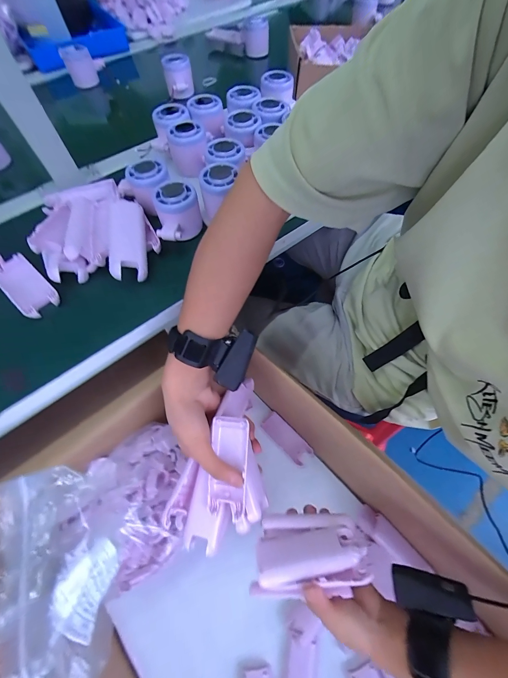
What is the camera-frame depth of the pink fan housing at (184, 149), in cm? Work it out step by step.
Edges: (188, 120), (187, 177)
Physical size across the line of sight ≈ 8.8 cm
Apparent size = sqrt((188 - 187)^2 + (177 - 120)^2) = 57 px
Focal length ≈ 280 px
Depth = focal length * physical size / apparent size = 280 * 8.8 / 57 = 43.2 cm
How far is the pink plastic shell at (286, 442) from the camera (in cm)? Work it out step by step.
Edges: (262, 422), (303, 463)
Physical size across the line of sight ≈ 11.0 cm
Apparent size = sqrt((303 - 262)^2 + (463 - 422)^2) = 58 px
Depth = focal length * physical size / apparent size = 280 * 11.0 / 58 = 53.1 cm
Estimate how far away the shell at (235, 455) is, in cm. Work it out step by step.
Edges: (239, 417), (234, 524)
Physical size across the line of sight ≈ 12.1 cm
Apparent size = sqrt((239 - 234)^2 + (524 - 417)^2) = 107 px
Depth = focal length * physical size / apparent size = 280 * 12.1 / 107 = 31.7 cm
